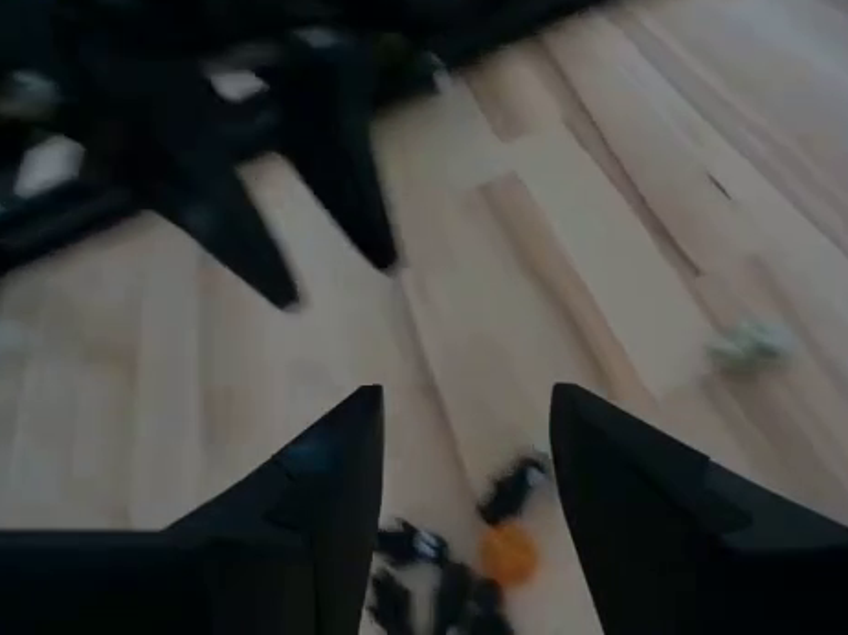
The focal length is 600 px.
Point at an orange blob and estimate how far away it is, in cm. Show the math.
Position in the image: (505, 544)
Edge pixels: (479, 555), (536, 555)
Span in the image = 536 - 479 = 57 px
Real span ≈ 2.3 cm
Distance from the camera = focal length × real span / span in the image = 600 × 2.3 / 57 = 24.2 cm
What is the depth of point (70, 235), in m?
0.50
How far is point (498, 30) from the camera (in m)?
0.46
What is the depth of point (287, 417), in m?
0.33
